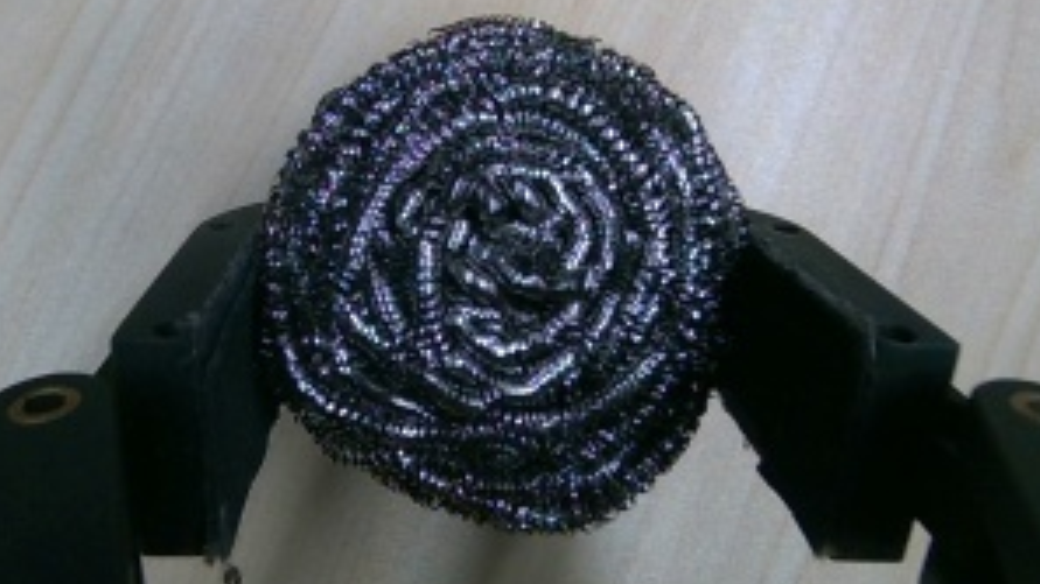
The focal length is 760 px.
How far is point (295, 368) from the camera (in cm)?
8.4
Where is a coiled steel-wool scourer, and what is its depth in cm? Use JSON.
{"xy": [502, 225], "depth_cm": 8.1}
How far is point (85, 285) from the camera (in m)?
0.123
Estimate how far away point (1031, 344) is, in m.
0.131
